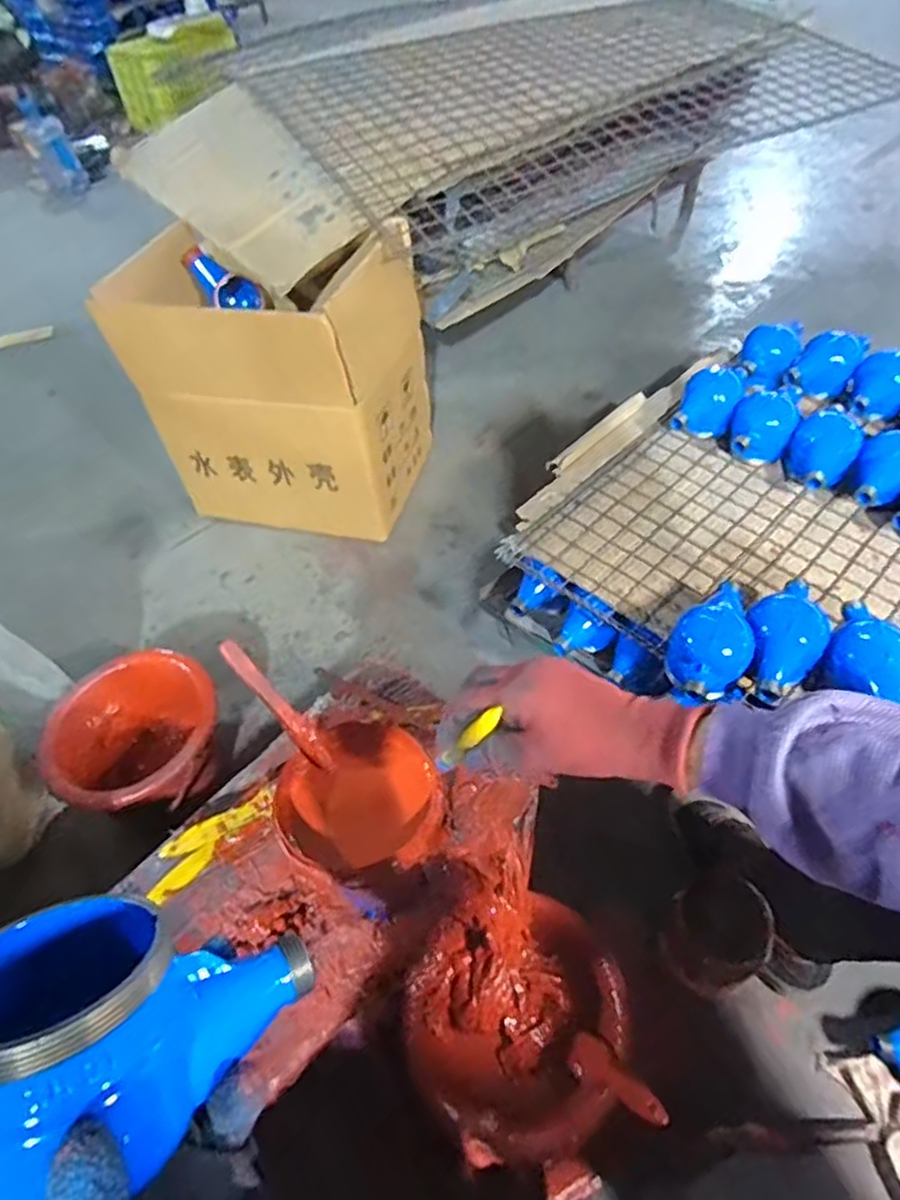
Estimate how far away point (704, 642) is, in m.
0.71
